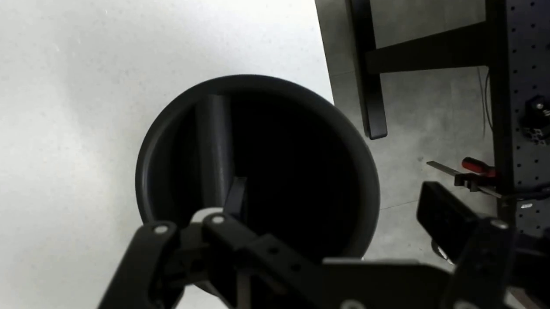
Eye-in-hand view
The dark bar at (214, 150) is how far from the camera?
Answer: ~22.7 cm
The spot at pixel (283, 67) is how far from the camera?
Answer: ~36.4 cm
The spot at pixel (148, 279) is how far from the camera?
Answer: ~8.5 cm
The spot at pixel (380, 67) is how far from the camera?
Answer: ~109.6 cm
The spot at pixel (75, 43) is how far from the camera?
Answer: ~34.2 cm
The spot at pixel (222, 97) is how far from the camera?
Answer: ~22.2 cm
